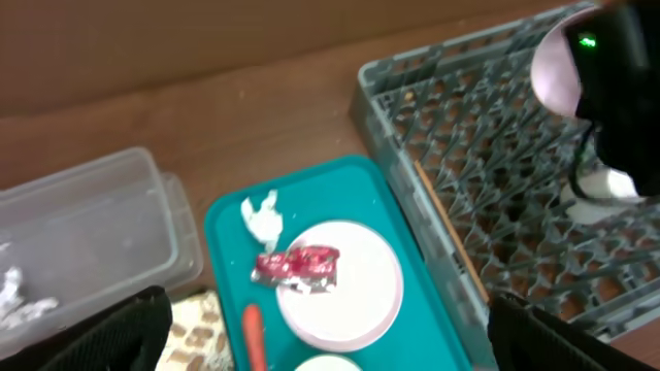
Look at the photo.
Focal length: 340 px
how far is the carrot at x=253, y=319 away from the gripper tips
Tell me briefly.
16.5 inches, roughly.
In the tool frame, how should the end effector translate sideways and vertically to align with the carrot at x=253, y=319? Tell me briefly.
You'd move 4.3 inches left and 11.9 inches down.
